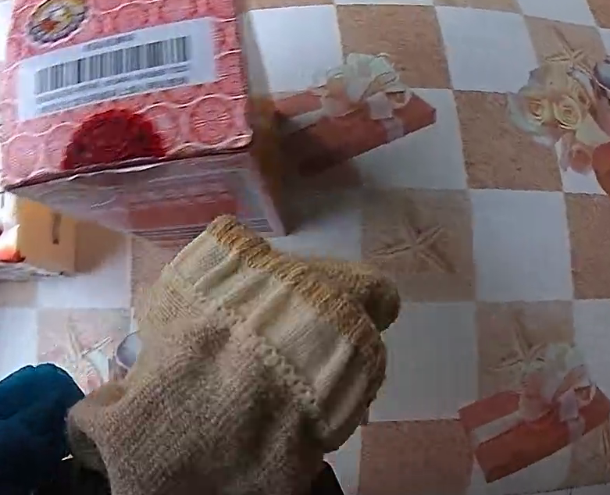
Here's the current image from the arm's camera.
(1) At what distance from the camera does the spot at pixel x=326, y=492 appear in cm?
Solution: about 8.3 cm
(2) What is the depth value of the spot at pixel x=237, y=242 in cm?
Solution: about 9.7 cm
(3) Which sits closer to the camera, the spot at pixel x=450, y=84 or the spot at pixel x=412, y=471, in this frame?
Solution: the spot at pixel x=412, y=471
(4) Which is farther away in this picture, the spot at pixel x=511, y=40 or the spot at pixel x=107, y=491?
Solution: the spot at pixel x=511, y=40
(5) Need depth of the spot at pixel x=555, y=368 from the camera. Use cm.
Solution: about 24.9 cm
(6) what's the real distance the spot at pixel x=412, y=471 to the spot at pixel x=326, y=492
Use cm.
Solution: about 18.3 cm
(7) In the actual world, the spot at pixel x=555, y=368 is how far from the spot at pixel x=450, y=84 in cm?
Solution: about 17.5 cm
